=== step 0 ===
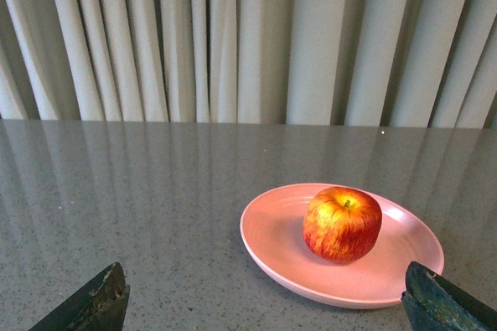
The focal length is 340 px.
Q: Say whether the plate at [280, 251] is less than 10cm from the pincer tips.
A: no
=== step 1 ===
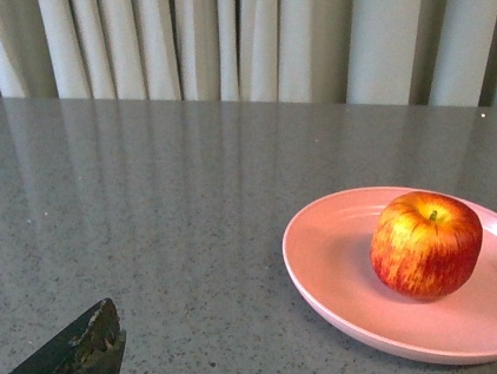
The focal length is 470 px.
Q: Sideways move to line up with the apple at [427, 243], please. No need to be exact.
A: right: 9cm
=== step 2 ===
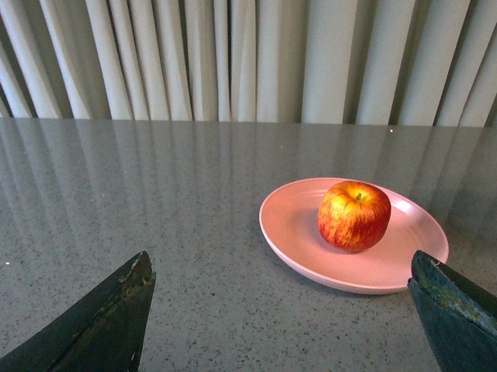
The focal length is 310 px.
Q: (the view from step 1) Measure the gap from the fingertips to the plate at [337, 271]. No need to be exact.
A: about 26cm
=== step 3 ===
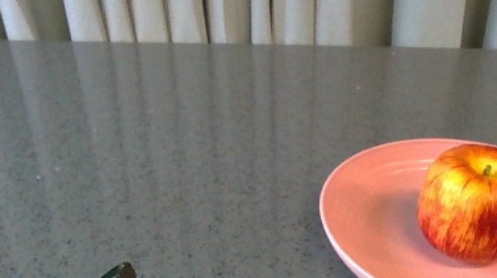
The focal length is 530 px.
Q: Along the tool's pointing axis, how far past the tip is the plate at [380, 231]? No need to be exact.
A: about 21cm
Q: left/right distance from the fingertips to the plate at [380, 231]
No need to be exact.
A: right: 4cm
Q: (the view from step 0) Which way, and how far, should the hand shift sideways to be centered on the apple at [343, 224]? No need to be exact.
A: right: 9cm
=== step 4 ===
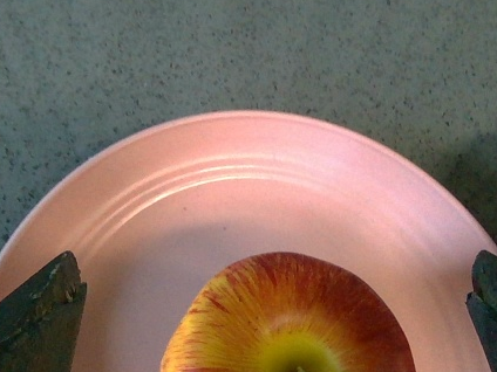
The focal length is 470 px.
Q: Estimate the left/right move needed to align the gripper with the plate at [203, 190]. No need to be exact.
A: left: 2cm
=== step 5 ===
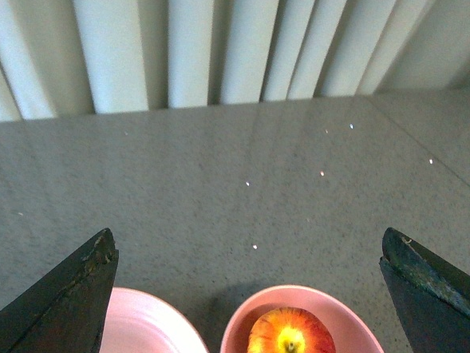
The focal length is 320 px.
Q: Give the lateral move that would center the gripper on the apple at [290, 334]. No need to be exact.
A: right: 5cm
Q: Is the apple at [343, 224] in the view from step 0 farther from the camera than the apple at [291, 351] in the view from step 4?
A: yes
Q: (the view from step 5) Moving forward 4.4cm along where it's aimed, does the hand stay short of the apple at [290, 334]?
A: yes
